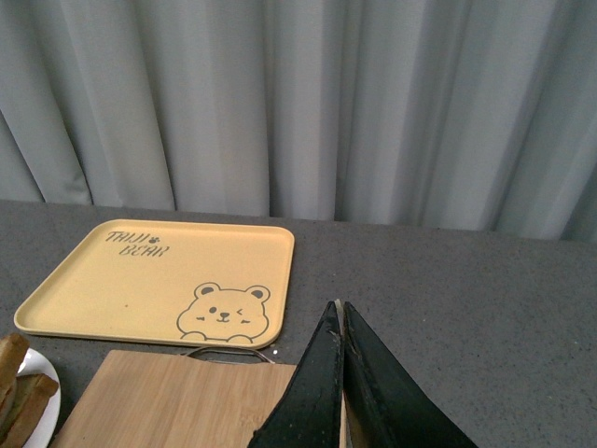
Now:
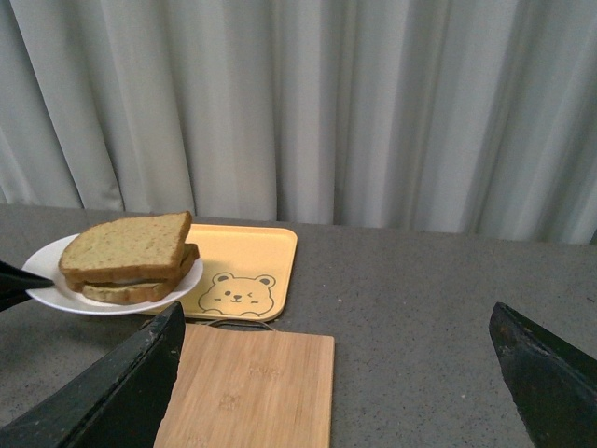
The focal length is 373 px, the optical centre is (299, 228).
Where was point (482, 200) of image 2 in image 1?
[505, 193]
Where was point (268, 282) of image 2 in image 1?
[261, 295]
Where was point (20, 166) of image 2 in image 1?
out of view
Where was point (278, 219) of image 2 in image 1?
[271, 214]
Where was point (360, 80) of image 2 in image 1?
[369, 51]
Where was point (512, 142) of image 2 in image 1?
[544, 126]
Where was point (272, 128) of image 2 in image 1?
[264, 109]
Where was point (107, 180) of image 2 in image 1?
[70, 171]
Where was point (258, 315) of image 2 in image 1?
[250, 339]
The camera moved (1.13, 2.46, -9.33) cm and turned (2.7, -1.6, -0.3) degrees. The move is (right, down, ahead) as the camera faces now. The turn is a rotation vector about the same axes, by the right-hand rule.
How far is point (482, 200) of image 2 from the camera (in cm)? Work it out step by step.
Match in image 1: (505, 193)
Lens distortion: small
Without the rotation = (505, 193) rotated by (-2.7, 1.6, 0.3) degrees = (518, 211)
Parallax in x = 518 - 482 = 36 px
Pixels from centre = 518 - 299 = 219 px
Depth = (focal length * move right - pixels from centre * move ahead) / parallax = (373 * 1.13 - 219 * (-9.33)) / 36 = (421.49 - (-2043.27)) / 36 = 2464.76 / 36 = 68.5 cm
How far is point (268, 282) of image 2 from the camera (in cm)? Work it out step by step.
Match in image 1: (261, 295)
Lens distortion: small
Without the rotation = (261, 295) rotated by (-2.7, 1.6, 0.3) degrees = (271, 313)
Parallax in y = 313 - 282 = 31 px
Pixels from centre = 313 - 228 = 85 px
Depth = (focal length * move down - pixels from centre * move ahead) / parallax = (373 * 2.46 - 85 * (-9.33)) / 31 = (917.58 - (-793.05)) / 31 = 1710.63 / 31 = 55.2 cm
